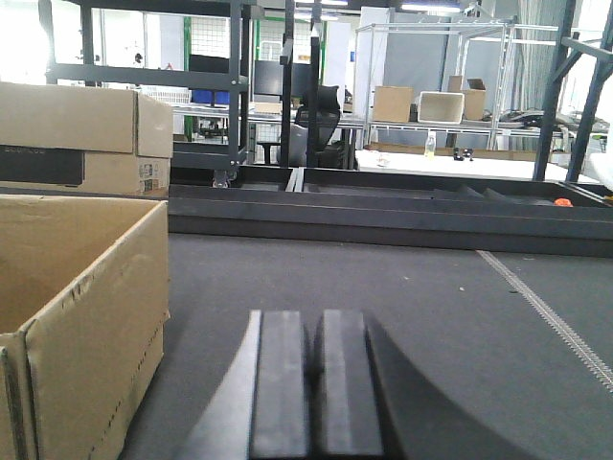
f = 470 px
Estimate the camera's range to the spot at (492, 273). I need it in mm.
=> 895
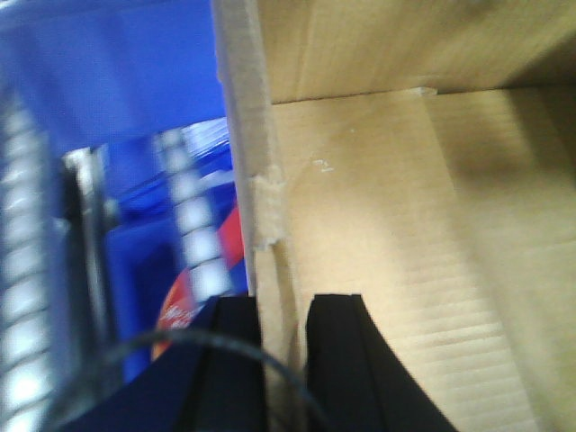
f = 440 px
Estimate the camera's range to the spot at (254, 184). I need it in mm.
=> 102
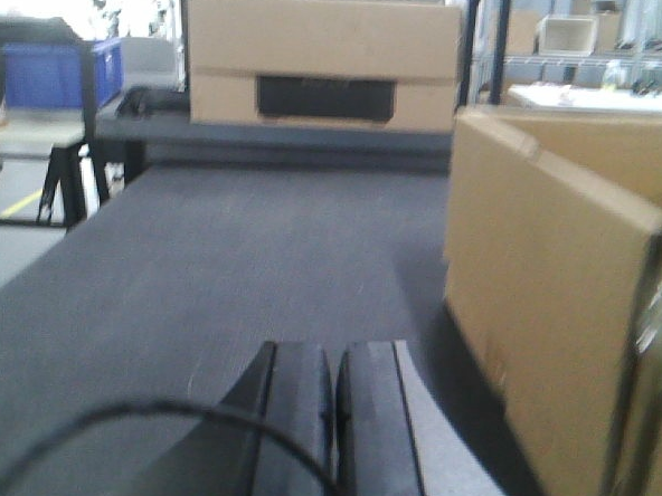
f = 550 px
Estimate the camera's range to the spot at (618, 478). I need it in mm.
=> 257
